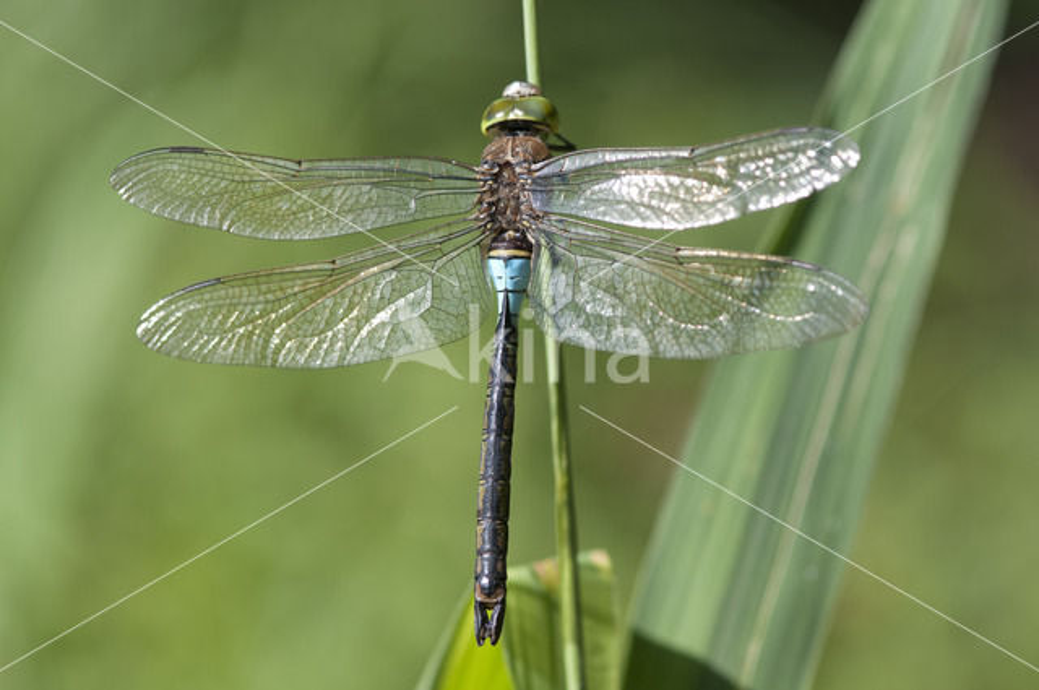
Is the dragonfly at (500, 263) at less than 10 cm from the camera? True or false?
false
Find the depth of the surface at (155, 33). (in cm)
Its depth is about 20.4 cm.
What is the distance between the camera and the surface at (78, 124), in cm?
About 20.1 cm.
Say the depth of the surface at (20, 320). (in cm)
I'd say 19.2 cm.
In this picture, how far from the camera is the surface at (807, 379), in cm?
About 12.9 cm from the camera.
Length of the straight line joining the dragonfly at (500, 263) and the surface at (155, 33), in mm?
Around 102 mm.
